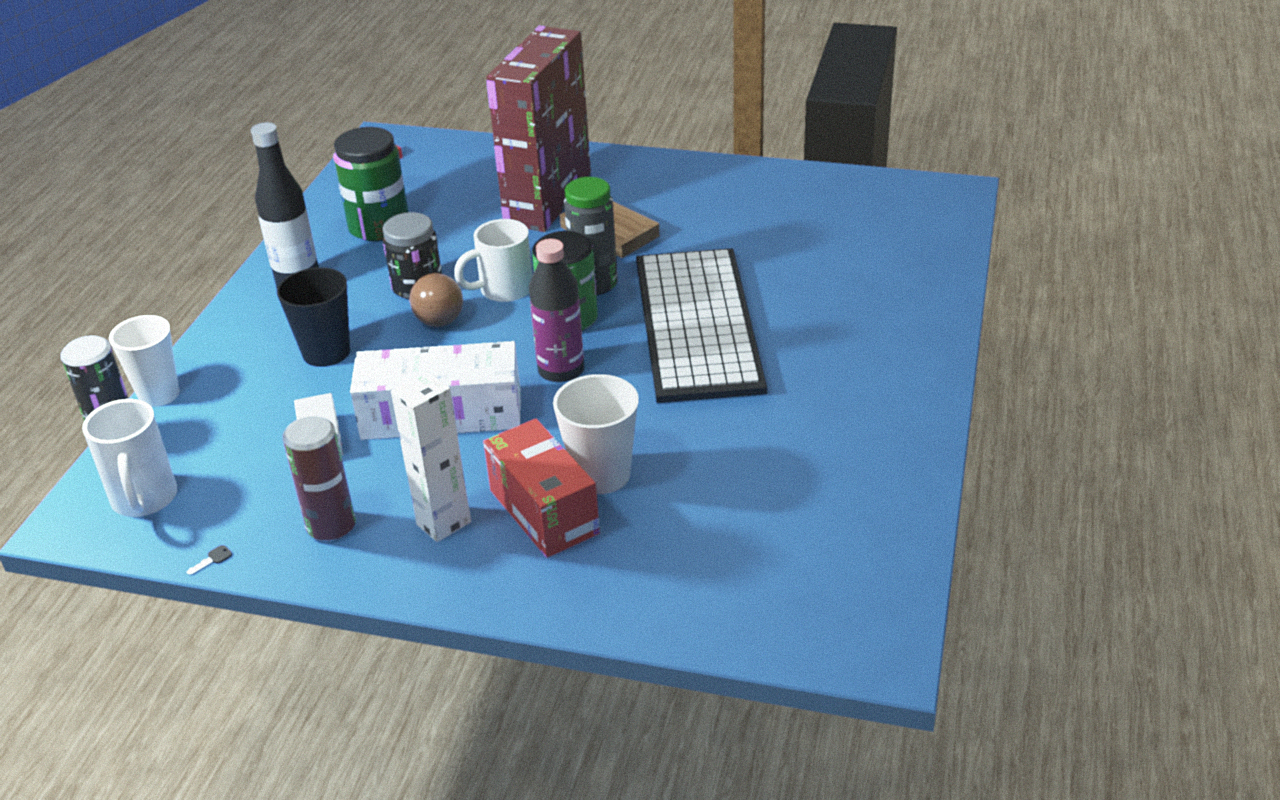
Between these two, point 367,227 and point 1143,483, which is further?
point 1143,483

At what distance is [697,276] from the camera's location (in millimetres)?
1833

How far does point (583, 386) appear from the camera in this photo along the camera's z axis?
60.47 inches

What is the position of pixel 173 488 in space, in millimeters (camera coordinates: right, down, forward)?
(-511, 97, 1562)

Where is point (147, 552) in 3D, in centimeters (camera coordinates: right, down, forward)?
(-51.8, 16.0, 149.8)

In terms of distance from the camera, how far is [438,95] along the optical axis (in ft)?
13.028

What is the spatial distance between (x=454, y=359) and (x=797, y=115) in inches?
93.20

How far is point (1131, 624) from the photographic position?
7.719 ft

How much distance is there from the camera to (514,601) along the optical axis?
4.665 ft

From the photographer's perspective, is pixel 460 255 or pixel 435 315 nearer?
pixel 435 315

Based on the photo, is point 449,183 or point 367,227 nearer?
point 367,227

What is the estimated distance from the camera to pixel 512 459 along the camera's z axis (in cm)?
148.0

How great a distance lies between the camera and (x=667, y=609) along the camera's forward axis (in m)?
1.405

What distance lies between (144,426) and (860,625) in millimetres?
767

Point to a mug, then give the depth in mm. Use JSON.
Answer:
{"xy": [130, 459], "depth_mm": 1496}

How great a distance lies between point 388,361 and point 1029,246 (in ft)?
6.658

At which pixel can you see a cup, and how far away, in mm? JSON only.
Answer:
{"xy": [320, 321], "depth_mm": 1690}

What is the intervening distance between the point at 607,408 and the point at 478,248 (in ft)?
1.191

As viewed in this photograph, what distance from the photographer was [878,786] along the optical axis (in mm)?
2125
